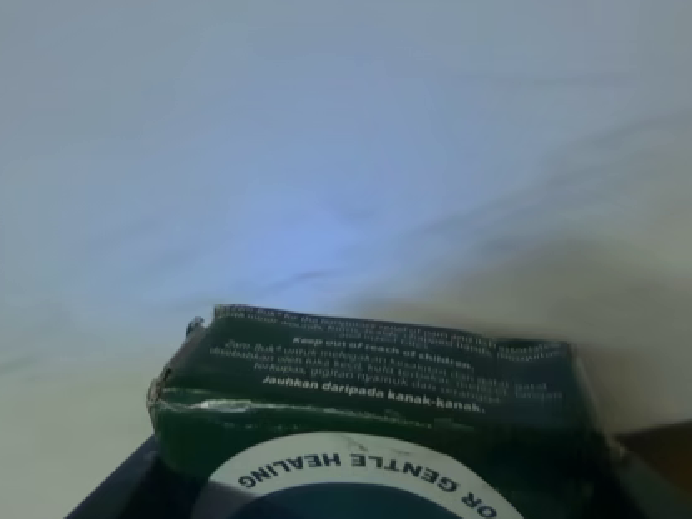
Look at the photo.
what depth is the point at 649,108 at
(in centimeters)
16.0 cm
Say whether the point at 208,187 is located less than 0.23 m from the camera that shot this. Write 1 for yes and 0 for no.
1
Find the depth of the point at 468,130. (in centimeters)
16.7 cm
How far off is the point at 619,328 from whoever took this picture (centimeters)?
21.1 cm
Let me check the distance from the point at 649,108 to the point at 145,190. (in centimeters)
16.3 cm
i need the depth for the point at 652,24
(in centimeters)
14.8 cm
